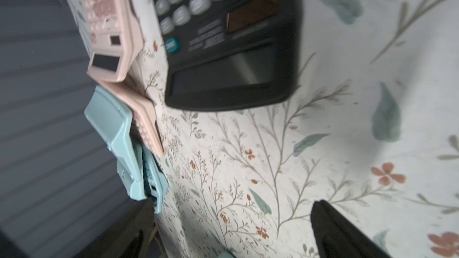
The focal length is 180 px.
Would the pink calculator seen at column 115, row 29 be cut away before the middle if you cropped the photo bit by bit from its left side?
Yes.
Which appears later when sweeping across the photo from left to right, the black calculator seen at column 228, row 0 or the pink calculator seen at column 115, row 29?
The black calculator.
